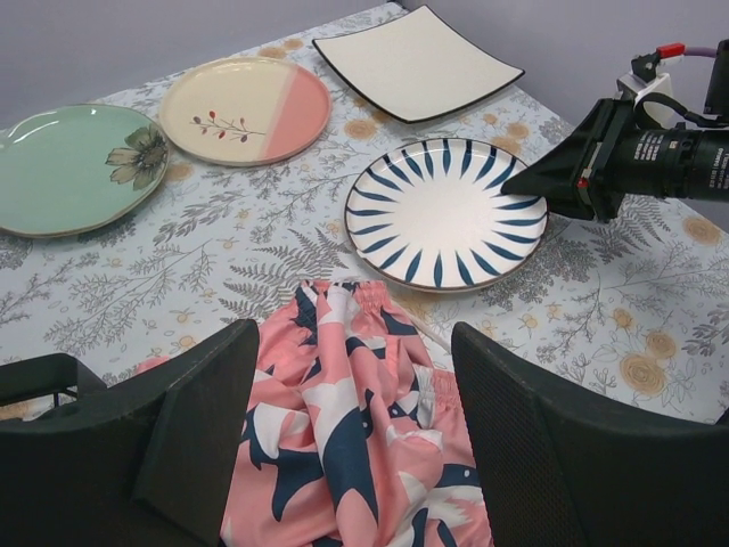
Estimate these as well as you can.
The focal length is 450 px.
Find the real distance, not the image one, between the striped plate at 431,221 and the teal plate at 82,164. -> Measured point to point, the striped plate at 431,221 and the teal plate at 82,164 are 386 mm apart.
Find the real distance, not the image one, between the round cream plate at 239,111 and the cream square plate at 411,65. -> Measured point to point, the round cream plate at 239,111 and the cream square plate at 411,65 are 250 mm apart.
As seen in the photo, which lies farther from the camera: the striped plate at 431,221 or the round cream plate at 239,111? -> Seen from the camera, of the striped plate at 431,221 and the round cream plate at 239,111 the further one is the round cream plate.
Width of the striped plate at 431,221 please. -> To fit around the striped plate at 431,221, the fingers should spread 202 mm.
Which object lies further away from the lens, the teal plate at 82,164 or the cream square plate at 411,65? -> Of the teal plate at 82,164 and the cream square plate at 411,65, the one farther from the camera is the cream square plate.
